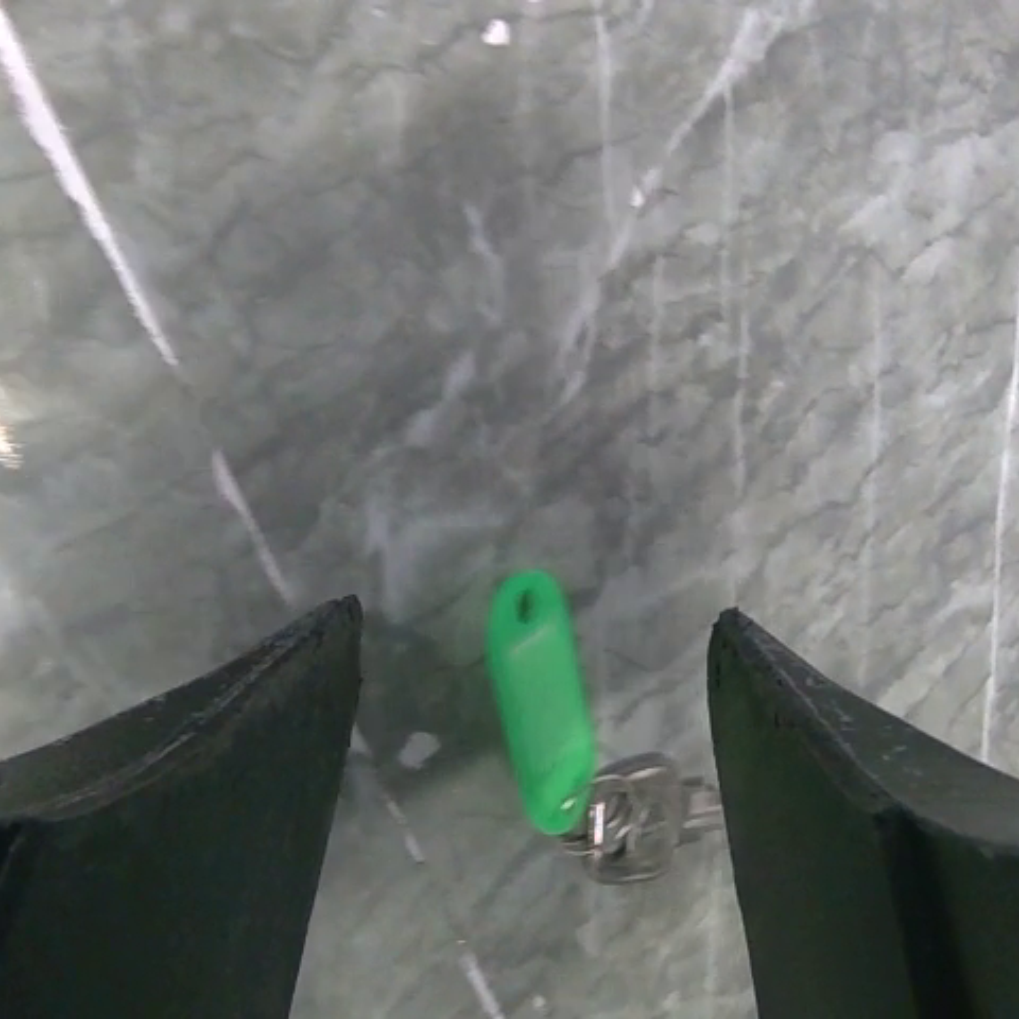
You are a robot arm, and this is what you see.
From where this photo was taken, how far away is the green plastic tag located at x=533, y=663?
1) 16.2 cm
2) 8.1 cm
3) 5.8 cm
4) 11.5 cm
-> 1
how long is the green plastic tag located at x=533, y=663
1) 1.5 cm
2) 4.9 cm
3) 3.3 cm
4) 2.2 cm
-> 2
